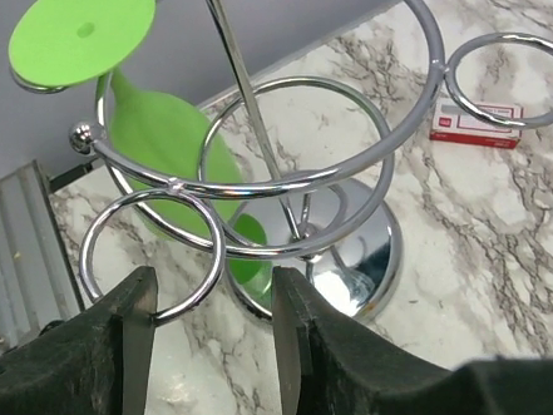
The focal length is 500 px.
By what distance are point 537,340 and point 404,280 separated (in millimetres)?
98

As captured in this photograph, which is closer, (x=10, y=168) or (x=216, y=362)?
(x=216, y=362)

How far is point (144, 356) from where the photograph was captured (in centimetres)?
11.9

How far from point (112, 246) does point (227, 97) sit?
195mm

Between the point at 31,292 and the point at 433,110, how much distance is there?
40.6 cm

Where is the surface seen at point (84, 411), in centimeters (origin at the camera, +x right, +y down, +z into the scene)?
(-2.8, 3.0, 6.9)

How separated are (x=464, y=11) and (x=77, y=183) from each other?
1.410 ft

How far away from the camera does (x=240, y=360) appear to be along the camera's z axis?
1.258 ft

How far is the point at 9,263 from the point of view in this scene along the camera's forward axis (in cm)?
45.8

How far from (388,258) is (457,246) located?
2.19 inches

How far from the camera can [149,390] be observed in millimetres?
382

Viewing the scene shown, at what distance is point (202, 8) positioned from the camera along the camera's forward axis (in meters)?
0.466

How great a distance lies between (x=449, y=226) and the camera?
409mm

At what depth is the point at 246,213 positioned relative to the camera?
428 mm

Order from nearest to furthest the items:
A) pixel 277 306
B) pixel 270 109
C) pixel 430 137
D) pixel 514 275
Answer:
1. pixel 277 306
2. pixel 514 275
3. pixel 430 137
4. pixel 270 109

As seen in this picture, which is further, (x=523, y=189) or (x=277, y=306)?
(x=523, y=189)

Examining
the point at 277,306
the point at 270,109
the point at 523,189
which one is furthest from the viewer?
the point at 270,109

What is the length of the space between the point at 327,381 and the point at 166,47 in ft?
1.518

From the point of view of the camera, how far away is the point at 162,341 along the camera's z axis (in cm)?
40.0

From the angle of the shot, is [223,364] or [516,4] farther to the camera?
[516,4]

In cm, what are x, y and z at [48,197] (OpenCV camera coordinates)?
(-23.9, -1.1, 49.8)

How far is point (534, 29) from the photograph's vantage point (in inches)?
19.30

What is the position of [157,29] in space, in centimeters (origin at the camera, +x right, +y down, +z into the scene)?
(-11.2, -16.7, 45.7)
